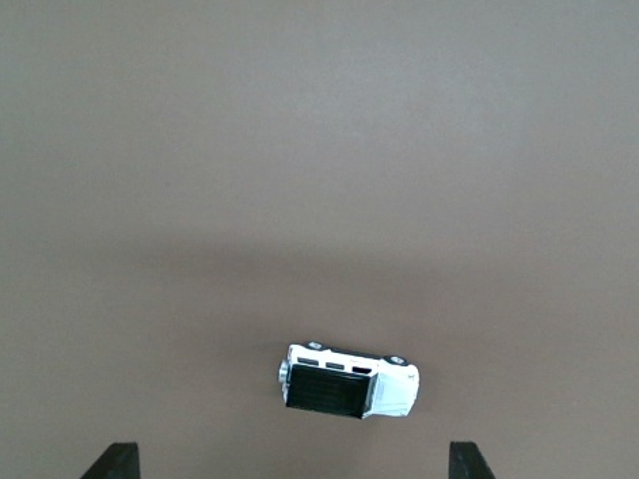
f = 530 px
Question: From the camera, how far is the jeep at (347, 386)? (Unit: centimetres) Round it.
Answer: 47 centimetres

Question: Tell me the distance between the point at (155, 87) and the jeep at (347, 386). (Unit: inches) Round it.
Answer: 13 inches

